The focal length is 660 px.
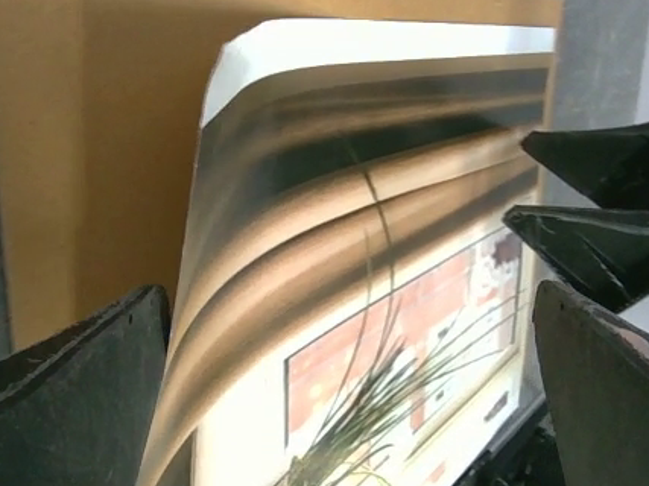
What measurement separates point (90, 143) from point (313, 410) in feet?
0.538

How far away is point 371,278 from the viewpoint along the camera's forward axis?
0.313 m

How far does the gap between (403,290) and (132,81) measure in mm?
195

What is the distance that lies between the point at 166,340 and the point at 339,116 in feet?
0.473

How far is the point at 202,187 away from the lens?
8.26 inches

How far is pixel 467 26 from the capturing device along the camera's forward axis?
338mm

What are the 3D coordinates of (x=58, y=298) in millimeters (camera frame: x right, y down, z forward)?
(-72, 15, 183)

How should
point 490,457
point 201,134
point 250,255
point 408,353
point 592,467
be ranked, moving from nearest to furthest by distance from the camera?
1. point 592,467
2. point 201,134
3. point 250,255
4. point 408,353
5. point 490,457

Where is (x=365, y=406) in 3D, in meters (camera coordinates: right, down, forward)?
(0.021, 0.082, 0.333)

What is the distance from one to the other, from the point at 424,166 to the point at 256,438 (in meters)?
0.155

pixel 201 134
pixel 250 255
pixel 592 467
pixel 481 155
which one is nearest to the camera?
pixel 592 467

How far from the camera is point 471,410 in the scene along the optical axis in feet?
1.506

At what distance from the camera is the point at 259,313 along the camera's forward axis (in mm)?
249

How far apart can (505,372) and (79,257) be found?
1.292 ft

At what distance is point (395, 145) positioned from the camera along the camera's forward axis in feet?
1.002

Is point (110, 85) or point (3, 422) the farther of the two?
point (110, 85)

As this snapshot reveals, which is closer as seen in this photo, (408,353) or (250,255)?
(250,255)

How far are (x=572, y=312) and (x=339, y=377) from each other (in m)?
0.198

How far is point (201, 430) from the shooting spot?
234 millimetres

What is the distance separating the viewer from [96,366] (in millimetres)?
108

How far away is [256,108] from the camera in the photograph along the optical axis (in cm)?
22.5

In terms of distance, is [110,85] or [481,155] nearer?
[110,85]

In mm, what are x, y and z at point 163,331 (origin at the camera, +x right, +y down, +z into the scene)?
(-35, 19, 145)
